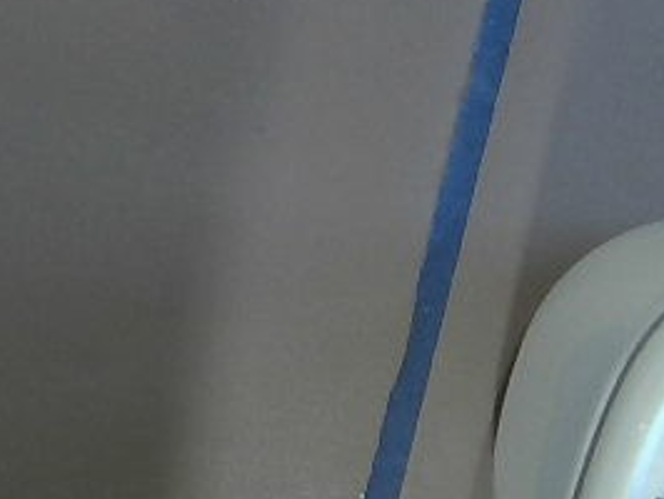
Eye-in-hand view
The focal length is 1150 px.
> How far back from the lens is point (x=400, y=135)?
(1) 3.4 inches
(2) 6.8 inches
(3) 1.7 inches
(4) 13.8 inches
(4) 13.8 inches
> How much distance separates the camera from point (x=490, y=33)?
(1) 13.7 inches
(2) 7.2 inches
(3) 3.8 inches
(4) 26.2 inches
(1) 13.7 inches
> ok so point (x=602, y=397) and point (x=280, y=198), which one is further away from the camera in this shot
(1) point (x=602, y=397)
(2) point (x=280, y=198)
(2) point (x=280, y=198)
